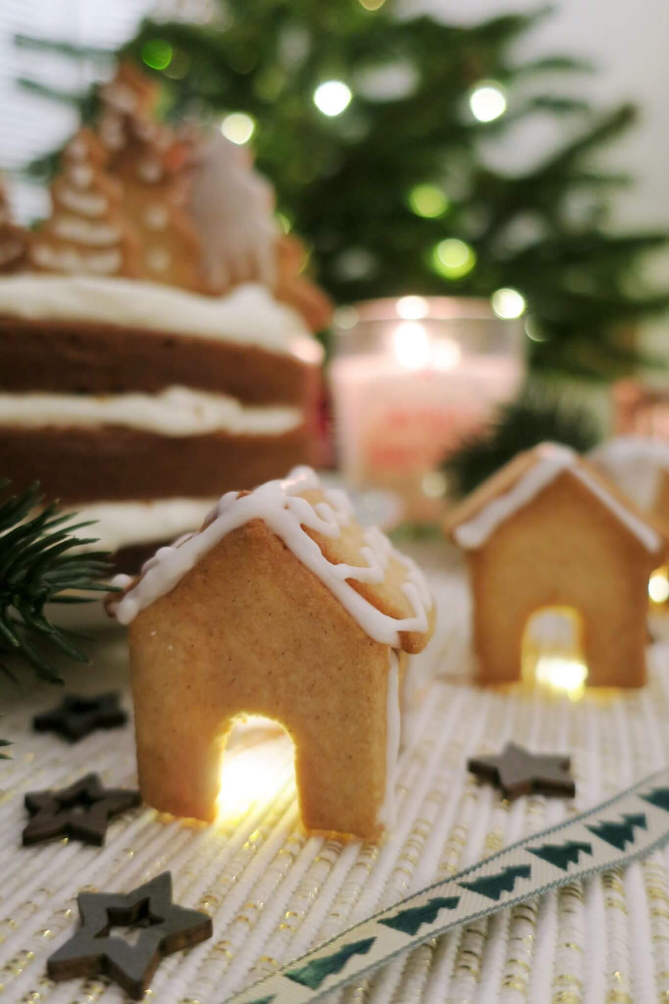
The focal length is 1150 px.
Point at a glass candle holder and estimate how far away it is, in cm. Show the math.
Pixel: (417, 389)
Edge pixels: (365, 485), (465, 298)
Size in the image = √((465 − 365)² + (485 − 298)²) = 212 px
Actual size ≈ 9.1 cm
Depth = focal length × actual size / size in the image = 1150 × 9.1 / 212 = 49.4 cm
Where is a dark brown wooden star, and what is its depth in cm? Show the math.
Pixel: (115, 950)
Edge pixels: (47, 966), (206, 914)
Size in the image = √((206 − 47)² + (966 − 914)²) = 167 px
Actual size ≈ 2.8 cm
Depth = focal length × actual size / size in the image = 1150 × 2.8 / 167 = 19.3 cm
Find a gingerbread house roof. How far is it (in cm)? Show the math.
Pixel: (316, 548)
Edge pixels: (117, 578), (424, 581)
Size in the image = √((424 − 117)² + (581 − 578)²) = 307 px
Actual size ≈ 6.0 cm
Depth = focal length × actual size / size in the image = 1150 × 6.0 / 307 = 22.5 cm
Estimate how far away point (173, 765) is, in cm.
23.3
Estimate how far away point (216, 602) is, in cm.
22.7
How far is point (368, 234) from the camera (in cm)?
55.2
